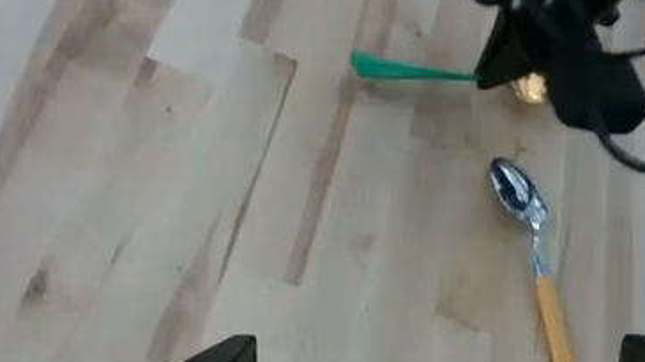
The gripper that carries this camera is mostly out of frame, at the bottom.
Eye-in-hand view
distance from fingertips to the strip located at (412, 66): 34.8cm
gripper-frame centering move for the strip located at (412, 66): 0.5cm right and 4.5cm up
